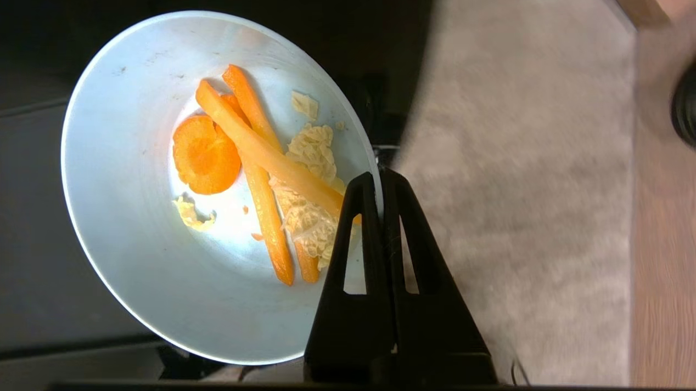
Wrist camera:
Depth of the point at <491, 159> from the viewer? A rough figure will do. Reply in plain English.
Seen from the camera, the point at <491, 159> lies at a depth of 73 centimetres.
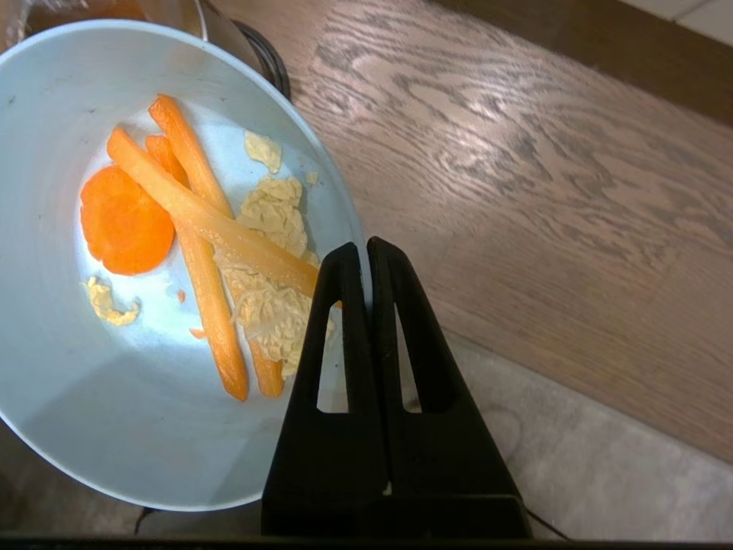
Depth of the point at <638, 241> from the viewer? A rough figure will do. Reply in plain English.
Seen from the camera, the point at <638, 241> lies at a depth of 78 centimetres.
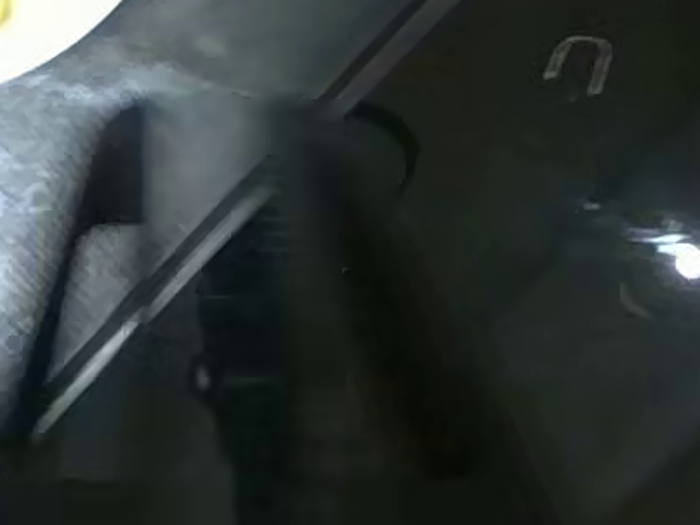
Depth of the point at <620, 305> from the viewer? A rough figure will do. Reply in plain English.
Seen from the camera, the point at <620, 305> lies at a depth of 30 centimetres.
